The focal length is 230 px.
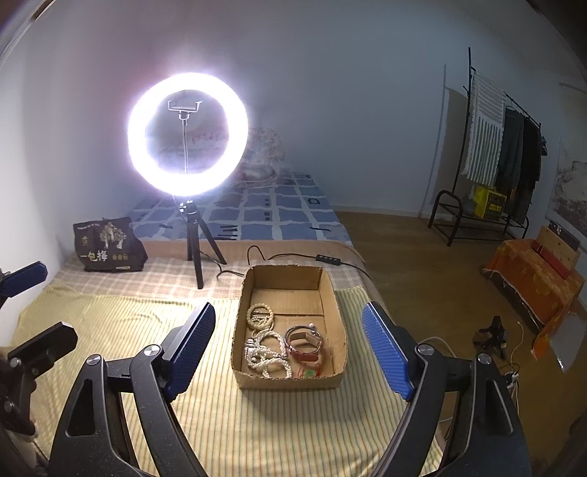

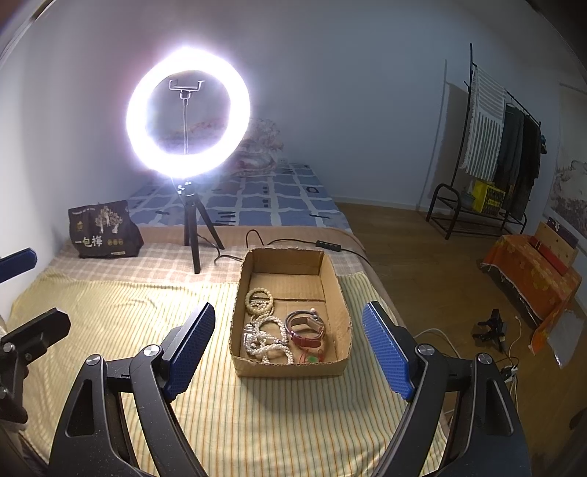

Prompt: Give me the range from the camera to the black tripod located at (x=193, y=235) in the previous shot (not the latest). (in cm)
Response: 49.1

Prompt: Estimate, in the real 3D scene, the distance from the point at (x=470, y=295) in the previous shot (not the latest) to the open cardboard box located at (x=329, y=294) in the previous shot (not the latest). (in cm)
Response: 113.0

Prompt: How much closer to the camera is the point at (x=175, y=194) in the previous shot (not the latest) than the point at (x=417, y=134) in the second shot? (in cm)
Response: 110.1

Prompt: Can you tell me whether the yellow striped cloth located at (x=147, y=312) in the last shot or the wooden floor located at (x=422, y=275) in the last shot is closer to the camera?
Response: yellow striped cloth

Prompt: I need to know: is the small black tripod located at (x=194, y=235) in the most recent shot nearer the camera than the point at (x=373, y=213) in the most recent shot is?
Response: Yes.

